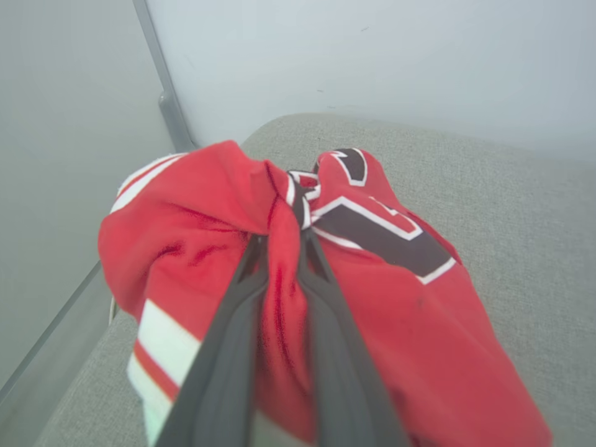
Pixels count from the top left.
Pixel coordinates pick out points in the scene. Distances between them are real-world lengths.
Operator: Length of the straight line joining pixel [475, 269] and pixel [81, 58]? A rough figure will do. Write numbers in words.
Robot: Fifty-six centimetres.
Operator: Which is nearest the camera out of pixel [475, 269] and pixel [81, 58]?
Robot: Pixel [475, 269].
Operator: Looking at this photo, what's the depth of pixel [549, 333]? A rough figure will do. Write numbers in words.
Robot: Twenty-one centimetres.
